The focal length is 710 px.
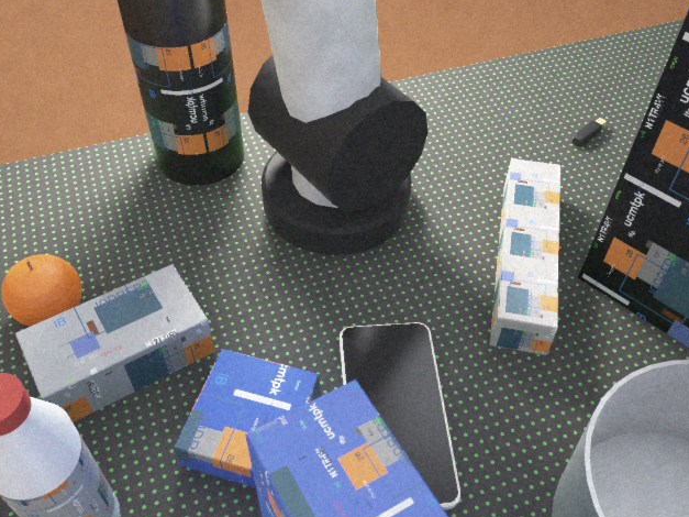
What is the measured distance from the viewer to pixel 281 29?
498 mm

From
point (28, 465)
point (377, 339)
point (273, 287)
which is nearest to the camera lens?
point (28, 465)

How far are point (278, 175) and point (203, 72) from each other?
0.114 meters

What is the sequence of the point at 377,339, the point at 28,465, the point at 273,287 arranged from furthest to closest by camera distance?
the point at 273,287 > the point at 377,339 > the point at 28,465

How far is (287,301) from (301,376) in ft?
0.321

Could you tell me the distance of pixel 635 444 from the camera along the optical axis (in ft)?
1.709

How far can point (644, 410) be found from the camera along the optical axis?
0.503 metres

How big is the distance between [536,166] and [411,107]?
0.163 m

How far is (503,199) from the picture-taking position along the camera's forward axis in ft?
2.229

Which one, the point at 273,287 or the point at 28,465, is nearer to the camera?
the point at 28,465

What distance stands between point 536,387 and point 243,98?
1.582m

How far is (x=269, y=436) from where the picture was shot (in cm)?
31.4

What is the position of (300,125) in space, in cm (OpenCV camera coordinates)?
(-3.5, -10.6, 56.7)

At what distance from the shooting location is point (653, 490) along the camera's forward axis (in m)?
0.499

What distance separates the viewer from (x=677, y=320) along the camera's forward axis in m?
0.573

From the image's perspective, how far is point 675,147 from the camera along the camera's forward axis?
1.604 feet

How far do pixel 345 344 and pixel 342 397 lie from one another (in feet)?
0.799

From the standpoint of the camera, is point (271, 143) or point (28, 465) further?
point (271, 143)

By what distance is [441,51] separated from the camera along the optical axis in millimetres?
2136

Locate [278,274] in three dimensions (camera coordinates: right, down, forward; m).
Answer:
(-0.058, 0.014, 0.627)

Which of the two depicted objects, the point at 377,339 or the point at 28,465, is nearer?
the point at 28,465

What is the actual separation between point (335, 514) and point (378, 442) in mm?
37

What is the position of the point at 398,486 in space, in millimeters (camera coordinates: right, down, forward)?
(23, 96, 299)
